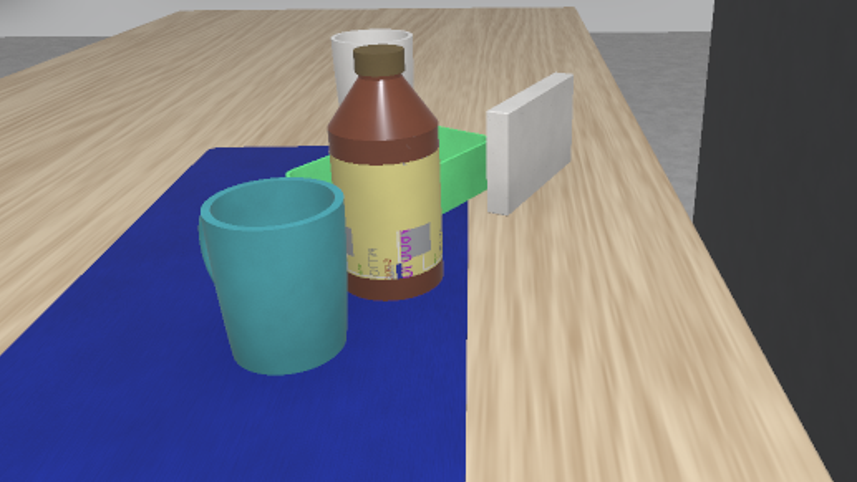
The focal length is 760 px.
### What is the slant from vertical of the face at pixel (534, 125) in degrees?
0°

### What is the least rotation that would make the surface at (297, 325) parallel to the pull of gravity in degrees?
4°

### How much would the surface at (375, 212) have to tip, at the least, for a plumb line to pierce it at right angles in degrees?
90°

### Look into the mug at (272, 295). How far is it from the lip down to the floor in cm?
8.2 cm

